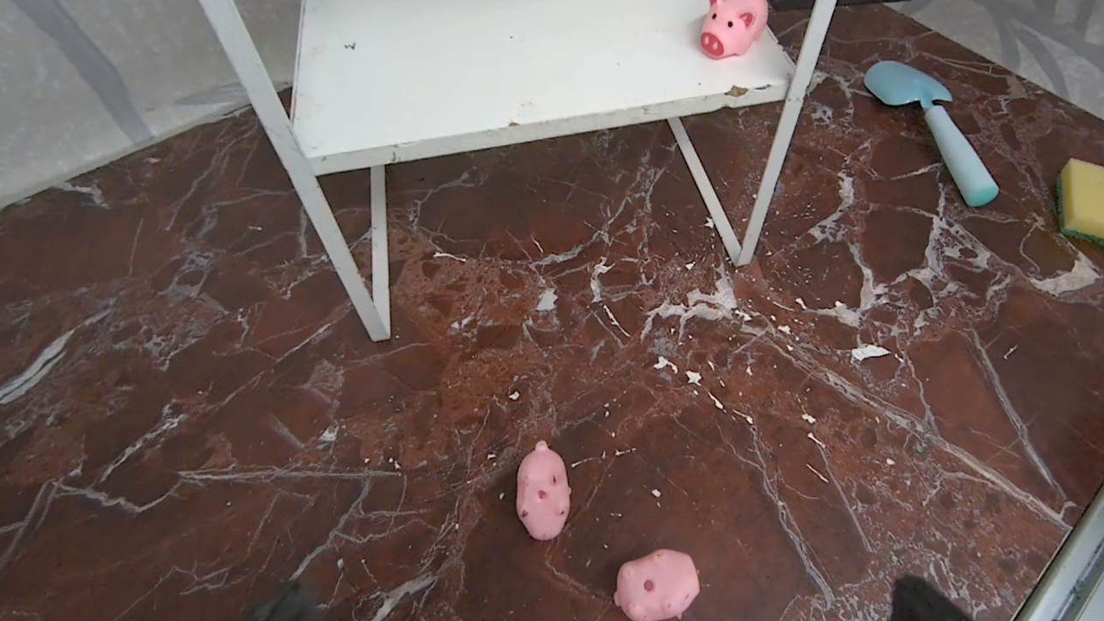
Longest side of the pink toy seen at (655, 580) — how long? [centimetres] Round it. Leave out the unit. 4
